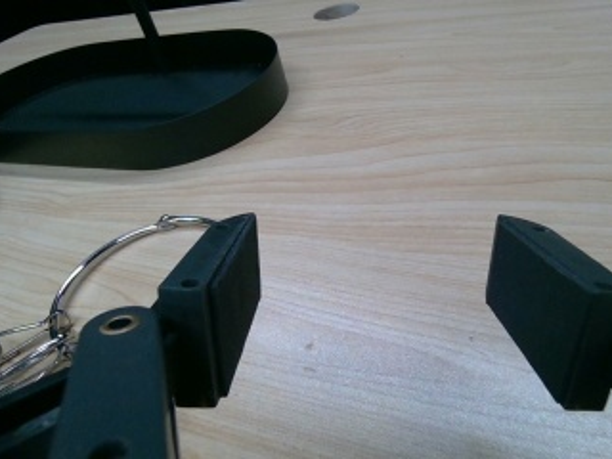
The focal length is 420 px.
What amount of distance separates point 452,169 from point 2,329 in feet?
0.743

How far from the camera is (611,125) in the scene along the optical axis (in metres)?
0.205

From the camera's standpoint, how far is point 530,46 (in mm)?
288

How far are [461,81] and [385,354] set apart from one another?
20.8 cm

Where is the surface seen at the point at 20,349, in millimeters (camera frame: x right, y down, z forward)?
(-122, 51, 187)

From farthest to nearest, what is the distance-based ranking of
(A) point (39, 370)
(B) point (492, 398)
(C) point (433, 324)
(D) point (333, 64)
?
(D) point (333, 64) > (A) point (39, 370) > (C) point (433, 324) > (B) point (492, 398)

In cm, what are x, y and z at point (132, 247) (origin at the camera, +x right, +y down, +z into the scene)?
(-8.9, 0.9, 22.2)

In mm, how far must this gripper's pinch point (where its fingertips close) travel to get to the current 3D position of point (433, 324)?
54

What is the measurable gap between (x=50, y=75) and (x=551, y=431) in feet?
1.646

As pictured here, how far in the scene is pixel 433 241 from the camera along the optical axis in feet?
0.579

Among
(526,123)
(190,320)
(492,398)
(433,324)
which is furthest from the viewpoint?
(526,123)

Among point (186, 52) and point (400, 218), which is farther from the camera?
point (186, 52)

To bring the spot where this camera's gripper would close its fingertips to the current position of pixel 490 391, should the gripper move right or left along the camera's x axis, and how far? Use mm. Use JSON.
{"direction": "right", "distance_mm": 40}

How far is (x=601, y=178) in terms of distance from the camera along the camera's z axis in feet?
0.588

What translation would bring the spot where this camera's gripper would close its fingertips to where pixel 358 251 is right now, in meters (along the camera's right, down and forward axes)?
(0.005, 0.003, 0.071)

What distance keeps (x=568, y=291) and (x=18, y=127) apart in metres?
0.446

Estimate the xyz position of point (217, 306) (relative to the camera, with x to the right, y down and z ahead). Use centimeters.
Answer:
(-1.5, 1.3, 7.4)

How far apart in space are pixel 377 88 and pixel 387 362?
0.687 ft

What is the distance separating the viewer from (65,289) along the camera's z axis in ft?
0.674

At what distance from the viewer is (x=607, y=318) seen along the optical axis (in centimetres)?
6.5

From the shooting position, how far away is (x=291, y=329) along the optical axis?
161 mm

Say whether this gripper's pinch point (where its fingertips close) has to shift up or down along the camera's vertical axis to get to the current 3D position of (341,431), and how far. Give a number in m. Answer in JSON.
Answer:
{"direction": "down", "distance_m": 0.057}

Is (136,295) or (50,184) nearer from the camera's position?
(136,295)

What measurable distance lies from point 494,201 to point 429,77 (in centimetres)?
13.9

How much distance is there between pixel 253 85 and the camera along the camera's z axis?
0.267 metres

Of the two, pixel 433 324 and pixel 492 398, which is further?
pixel 433 324

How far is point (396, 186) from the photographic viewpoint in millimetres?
209
